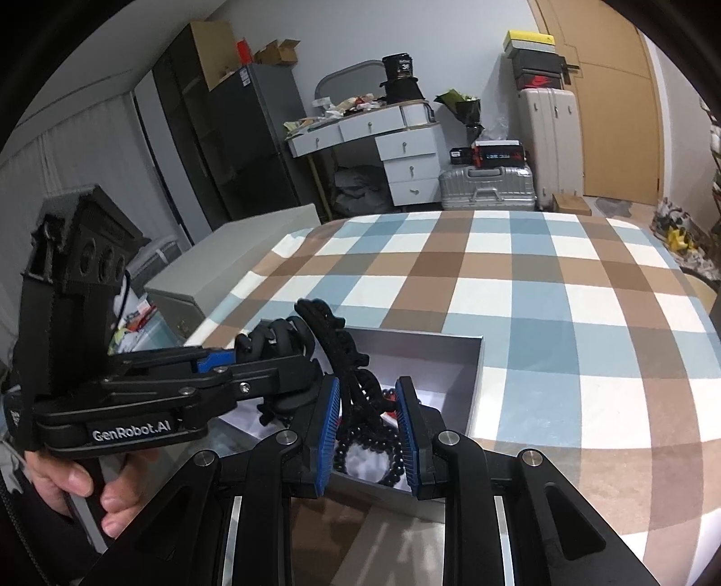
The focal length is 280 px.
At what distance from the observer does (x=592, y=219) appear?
33.9 centimetres

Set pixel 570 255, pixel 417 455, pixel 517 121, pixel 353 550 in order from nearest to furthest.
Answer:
1. pixel 417 455
2. pixel 353 550
3. pixel 570 255
4. pixel 517 121

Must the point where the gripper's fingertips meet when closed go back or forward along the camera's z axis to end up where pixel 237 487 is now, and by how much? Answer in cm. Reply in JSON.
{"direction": "back", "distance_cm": 6.8}

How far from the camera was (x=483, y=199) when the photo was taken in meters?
1.174

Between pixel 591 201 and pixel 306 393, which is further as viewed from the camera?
pixel 591 201

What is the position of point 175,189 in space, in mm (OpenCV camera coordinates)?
(-2129, -1363, 2293)

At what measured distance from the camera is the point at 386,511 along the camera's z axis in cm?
14.0

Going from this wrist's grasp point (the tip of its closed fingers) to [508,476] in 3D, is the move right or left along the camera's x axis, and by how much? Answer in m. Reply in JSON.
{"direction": "right", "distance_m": 0.039}

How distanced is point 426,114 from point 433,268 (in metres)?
1.446

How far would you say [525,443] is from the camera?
0.148 m

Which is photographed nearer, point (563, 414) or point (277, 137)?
point (563, 414)

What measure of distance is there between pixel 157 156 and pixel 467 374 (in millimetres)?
3542

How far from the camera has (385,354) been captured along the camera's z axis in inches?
7.58

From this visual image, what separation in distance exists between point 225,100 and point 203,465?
2344 millimetres

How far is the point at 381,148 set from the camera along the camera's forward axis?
1.414 metres

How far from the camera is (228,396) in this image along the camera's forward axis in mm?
104

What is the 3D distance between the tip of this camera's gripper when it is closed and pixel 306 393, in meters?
0.040

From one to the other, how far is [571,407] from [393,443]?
0.132 m

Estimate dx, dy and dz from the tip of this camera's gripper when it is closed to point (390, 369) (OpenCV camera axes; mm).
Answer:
(15, 5, 72)

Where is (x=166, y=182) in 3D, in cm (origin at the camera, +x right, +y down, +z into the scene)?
(-228.2, -146.9, 227.1)

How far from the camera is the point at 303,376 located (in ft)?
0.455

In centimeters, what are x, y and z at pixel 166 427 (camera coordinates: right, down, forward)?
(-6.7, 3.8, 6.9)

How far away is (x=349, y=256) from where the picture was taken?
1.416 ft

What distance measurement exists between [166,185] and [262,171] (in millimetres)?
1618

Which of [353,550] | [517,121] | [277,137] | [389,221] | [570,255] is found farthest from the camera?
[277,137]

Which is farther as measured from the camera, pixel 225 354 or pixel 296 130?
pixel 296 130

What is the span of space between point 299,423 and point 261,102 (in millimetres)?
2084
